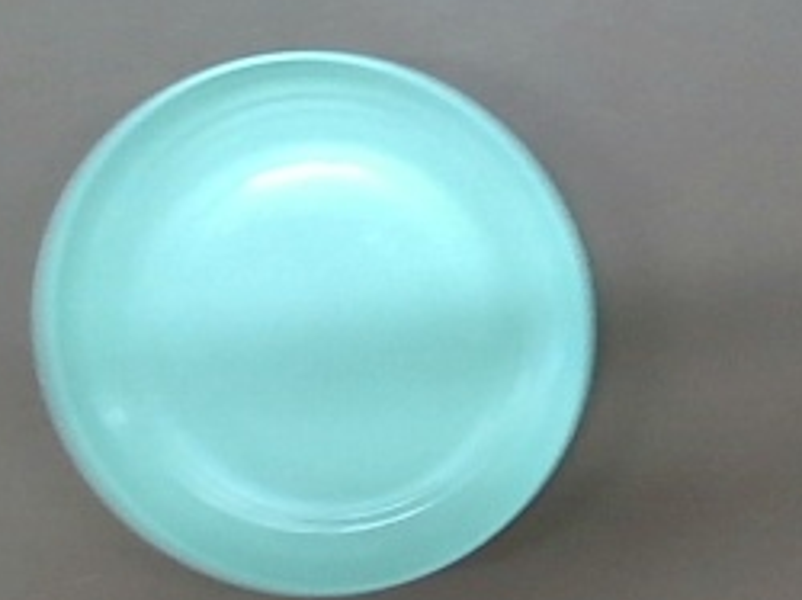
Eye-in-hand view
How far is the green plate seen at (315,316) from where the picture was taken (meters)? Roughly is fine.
0.46 m
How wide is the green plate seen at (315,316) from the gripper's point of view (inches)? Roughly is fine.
8 in
